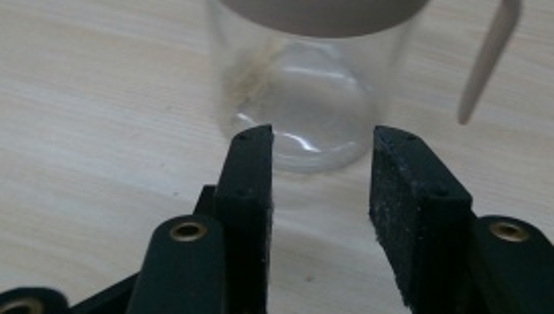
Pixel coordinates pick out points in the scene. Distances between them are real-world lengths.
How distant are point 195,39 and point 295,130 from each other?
0.259 feet

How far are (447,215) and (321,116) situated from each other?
0.14 metres

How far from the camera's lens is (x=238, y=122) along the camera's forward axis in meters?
0.20

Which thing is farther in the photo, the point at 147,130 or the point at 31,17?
the point at 31,17

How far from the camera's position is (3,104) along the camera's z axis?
20.5 cm

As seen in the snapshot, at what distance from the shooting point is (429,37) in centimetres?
24.2

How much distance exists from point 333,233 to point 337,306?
0.03 m

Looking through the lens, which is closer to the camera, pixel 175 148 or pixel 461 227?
pixel 461 227

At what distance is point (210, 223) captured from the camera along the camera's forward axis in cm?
7.3

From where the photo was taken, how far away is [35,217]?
175mm

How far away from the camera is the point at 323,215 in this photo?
0.590 ft

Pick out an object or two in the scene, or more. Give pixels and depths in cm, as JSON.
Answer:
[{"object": "jug", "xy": [317, 23], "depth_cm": 12.2}]

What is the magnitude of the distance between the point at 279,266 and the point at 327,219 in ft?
0.09

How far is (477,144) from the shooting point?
0.20 m

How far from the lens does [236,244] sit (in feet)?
0.25

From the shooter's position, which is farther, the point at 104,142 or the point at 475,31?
the point at 475,31

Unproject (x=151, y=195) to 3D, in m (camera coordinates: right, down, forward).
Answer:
(-0.051, 0.016, 0.182)

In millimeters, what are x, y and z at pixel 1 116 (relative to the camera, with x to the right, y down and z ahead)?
(-126, -19, 202)
